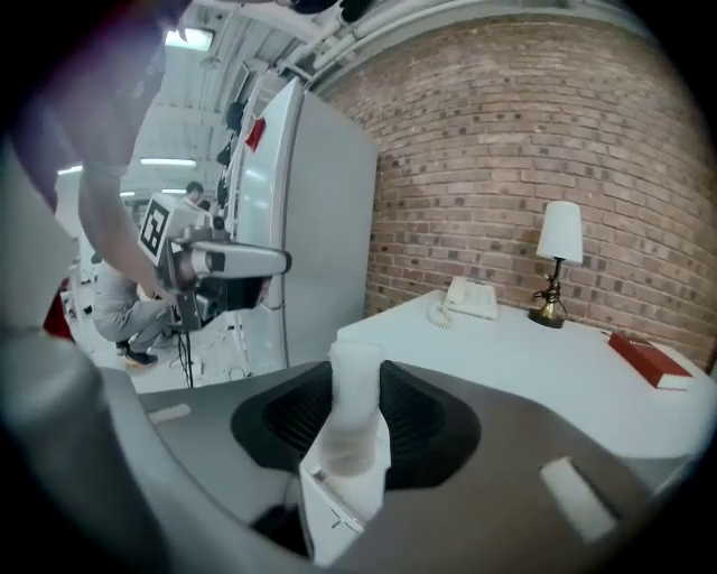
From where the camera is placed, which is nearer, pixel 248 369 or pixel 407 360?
pixel 407 360

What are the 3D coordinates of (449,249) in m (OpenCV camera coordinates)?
(0.414, -0.152, 0.708)

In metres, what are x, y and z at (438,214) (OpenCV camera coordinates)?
(0.375, -0.321, 0.721)

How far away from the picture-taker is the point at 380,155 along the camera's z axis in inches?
34.84

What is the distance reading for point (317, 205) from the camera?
0.613m

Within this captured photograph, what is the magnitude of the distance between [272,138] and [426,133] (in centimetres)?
74.4

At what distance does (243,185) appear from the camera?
0.697 m

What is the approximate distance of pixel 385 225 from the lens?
0.923 m

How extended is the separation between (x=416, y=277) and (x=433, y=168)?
55.4cm

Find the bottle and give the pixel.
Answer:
(356,420)

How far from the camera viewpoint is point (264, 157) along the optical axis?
50.0 cm

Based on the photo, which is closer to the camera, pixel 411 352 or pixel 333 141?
pixel 411 352

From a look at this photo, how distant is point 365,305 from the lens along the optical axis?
1.082 m

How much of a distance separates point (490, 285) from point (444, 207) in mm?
400

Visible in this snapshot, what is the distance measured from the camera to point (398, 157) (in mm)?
810

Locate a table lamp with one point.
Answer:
[559, 257]

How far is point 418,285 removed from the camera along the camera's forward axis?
83.1 cm

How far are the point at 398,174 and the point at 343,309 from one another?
2.608 feet

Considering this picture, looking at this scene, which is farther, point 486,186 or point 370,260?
point 370,260
